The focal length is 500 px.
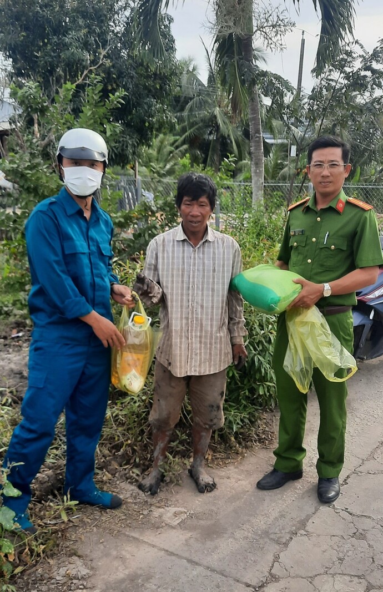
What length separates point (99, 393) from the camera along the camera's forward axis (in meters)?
2.46

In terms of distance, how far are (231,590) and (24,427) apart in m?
1.12

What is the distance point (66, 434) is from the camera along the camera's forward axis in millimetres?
2521

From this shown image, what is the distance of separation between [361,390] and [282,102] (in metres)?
4.79

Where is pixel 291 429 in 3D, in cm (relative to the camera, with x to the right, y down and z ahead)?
(57, 76, 287)

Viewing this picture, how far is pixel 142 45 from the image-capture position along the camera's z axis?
320 inches

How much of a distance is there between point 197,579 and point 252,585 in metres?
0.24

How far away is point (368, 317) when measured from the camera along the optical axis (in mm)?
4062

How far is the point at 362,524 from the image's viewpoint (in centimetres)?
256

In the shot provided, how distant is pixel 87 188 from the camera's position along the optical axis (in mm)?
2311

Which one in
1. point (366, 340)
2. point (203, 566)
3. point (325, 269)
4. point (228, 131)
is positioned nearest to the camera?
point (203, 566)

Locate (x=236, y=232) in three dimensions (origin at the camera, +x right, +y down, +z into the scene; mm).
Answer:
(459, -648, 5074)

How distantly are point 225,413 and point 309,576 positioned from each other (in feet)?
4.21

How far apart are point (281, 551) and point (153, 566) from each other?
23.9 inches

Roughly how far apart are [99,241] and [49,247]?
30 cm

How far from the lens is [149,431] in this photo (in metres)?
3.14

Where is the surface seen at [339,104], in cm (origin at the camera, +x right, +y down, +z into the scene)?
(204, -263, 685)

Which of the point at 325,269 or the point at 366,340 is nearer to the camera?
the point at 325,269

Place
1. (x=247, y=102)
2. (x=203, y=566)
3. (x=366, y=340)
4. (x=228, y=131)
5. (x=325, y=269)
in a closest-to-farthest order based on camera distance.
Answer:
1. (x=203, y=566)
2. (x=325, y=269)
3. (x=366, y=340)
4. (x=247, y=102)
5. (x=228, y=131)

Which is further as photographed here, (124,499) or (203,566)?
(124,499)

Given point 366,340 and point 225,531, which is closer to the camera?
point 225,531

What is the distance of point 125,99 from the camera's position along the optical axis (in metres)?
10.3

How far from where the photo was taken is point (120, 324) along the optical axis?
254 cm
